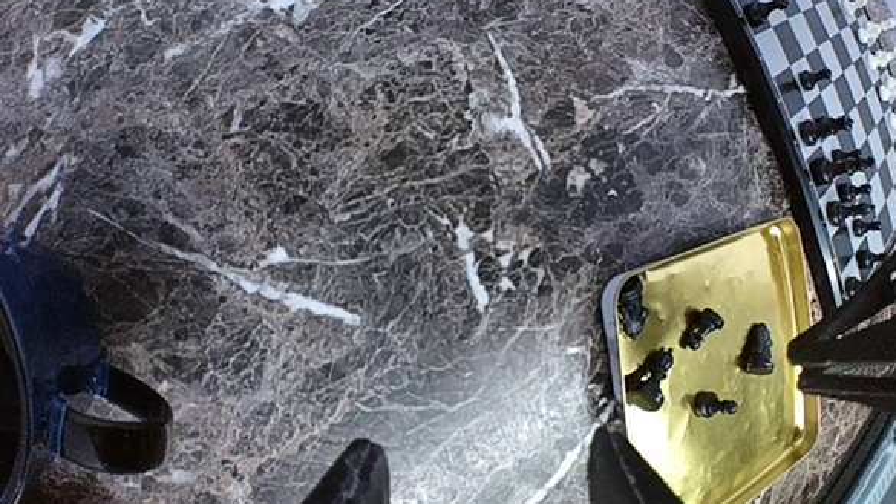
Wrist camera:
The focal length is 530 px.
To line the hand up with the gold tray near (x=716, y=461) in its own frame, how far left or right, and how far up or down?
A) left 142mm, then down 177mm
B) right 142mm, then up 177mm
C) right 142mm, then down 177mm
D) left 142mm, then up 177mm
C) right 142mm, then down 177mm

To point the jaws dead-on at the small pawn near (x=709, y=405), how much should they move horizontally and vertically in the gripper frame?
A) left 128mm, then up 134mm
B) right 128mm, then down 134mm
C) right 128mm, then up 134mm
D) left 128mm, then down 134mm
B) right 128mm, then down 134mm

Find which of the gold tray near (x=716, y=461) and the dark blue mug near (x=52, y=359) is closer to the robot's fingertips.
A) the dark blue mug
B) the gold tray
A) the dark blue mug

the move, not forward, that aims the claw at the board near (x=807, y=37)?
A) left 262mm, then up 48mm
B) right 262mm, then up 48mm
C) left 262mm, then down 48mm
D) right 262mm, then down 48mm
B) right 262mm, then up 48mm

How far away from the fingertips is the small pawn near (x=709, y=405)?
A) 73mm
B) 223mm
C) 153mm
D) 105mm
B) 223mm

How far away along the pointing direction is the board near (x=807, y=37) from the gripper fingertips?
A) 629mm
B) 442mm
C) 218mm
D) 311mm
D) 311mm

